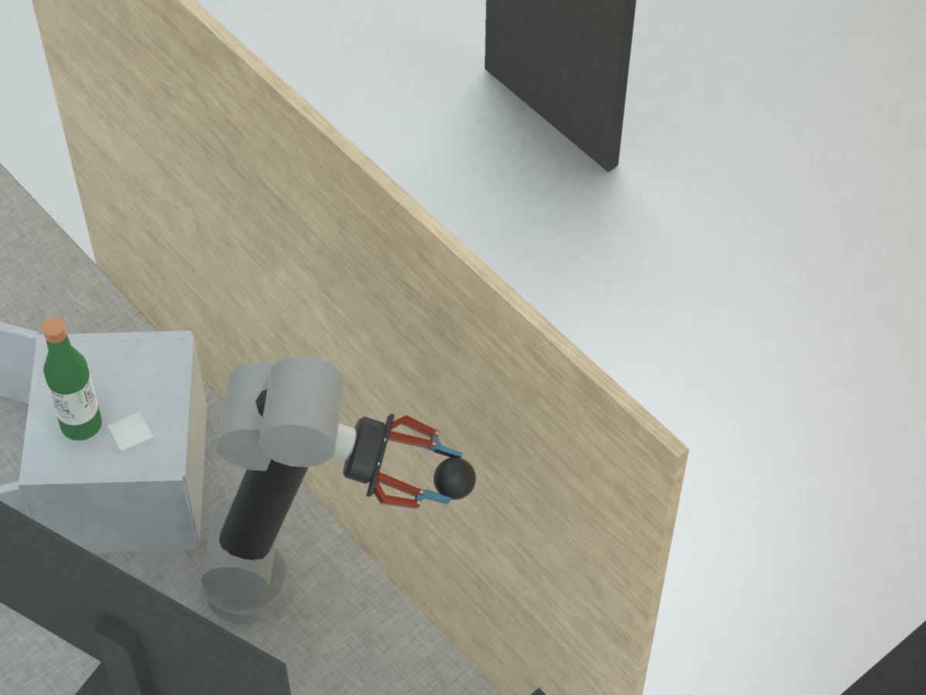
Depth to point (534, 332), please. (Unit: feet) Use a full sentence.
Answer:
Looking through the camera, point (534, 332) is about 7.8 feet away.
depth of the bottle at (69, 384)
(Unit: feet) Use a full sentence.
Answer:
The bottle at (69, 384) appears at a camera distance of 8.3 feet.
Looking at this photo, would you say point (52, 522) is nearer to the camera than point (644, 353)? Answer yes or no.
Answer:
Yes
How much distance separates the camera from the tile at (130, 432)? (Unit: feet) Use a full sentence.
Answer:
In this image, the depth of the tile at (130, 432) is roughly 8.7 feet.
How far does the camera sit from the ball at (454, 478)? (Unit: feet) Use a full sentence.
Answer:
The image puts the ball at (454, 478) at a depth of 8.0 feet.
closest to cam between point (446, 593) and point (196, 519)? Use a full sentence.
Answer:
From the camera's viewpoint, the closer of point (446, 593) and point (196, 519) is point (196, 519).
